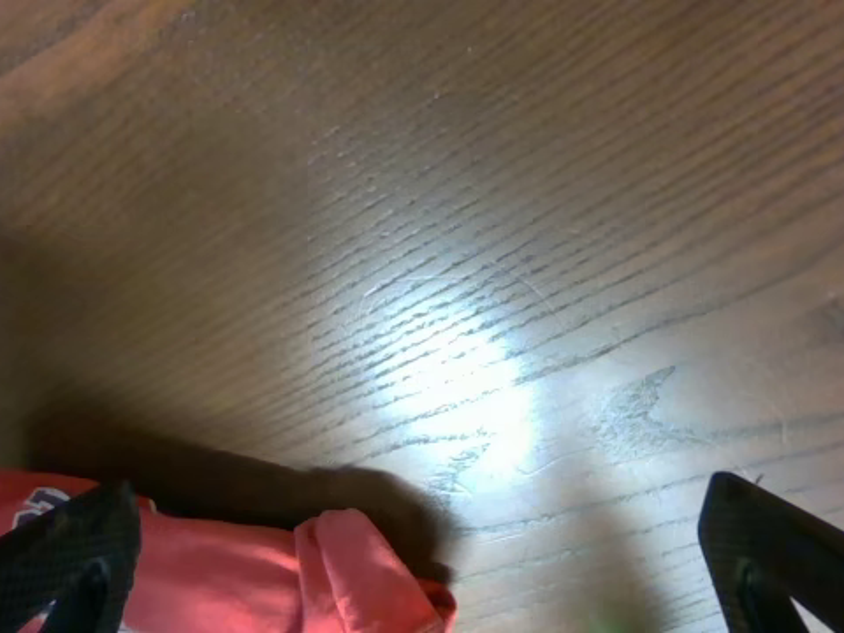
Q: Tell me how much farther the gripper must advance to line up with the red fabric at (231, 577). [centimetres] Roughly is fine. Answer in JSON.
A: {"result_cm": 9}
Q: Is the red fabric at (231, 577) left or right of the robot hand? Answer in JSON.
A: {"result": "left"}
